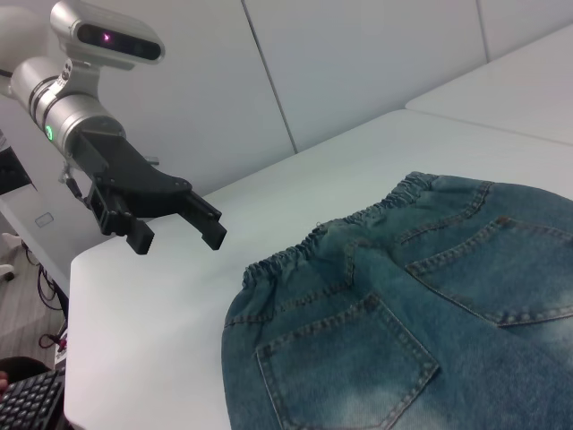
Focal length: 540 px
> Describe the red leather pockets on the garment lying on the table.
The pockets are not red leather; they are blue denim like the rest of the garment.
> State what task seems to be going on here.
A robot arm seems to be handling a denim garment on a white table, perhaps to fold or straighten it.
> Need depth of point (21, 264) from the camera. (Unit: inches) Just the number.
114.2
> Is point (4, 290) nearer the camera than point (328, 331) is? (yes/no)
No.
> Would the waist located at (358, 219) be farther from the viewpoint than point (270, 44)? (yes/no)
No.
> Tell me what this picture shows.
A blue denim garment with an elastic waistband and pockets lies on a white table, with a silver and black robot arm and gripper at the left and pale panels behind.
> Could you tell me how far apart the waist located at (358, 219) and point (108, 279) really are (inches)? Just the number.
14.4
